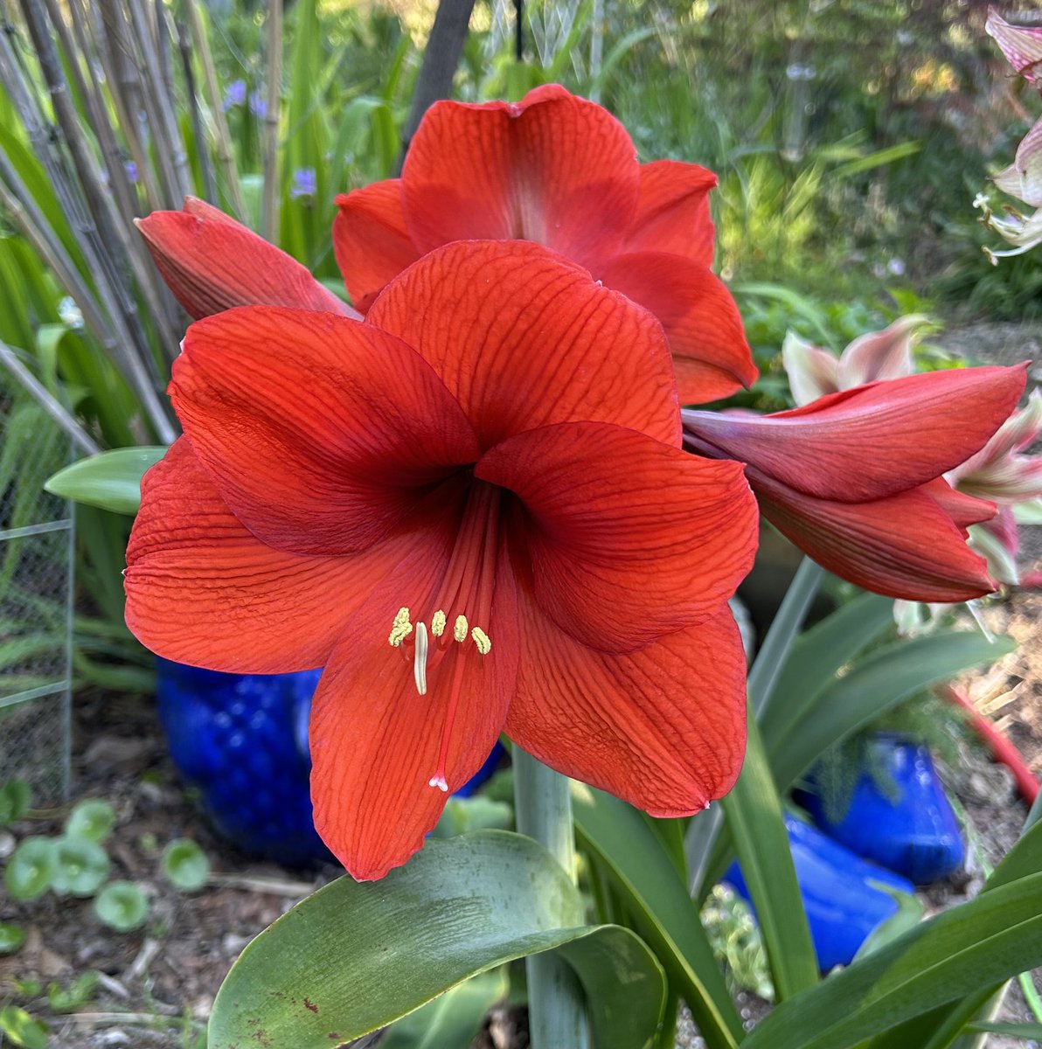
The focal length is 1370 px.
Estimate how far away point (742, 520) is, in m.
0.313
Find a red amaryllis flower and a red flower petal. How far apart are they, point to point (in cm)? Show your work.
Red amaryllis flower: at (456, 541), depth ≈ 35.7 cm
Red flower petal: at (404, 724), depth ≈ 34.3 cm
Gap in the image plane ≈ 4.7 cm
Depth gap = 35.7 − 34.3 = 1.4 cm
Straight-line distance = √(gap in the image plane² + depth gap²) = √(4.7² + 1.4²) = 4.9 cm
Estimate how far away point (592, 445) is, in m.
0.315
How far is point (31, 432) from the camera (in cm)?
65.0
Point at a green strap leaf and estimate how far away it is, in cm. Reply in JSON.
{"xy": [770, 871], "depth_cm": 46.6}
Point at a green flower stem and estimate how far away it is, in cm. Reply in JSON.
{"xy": [757, 702], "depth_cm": 51.9}
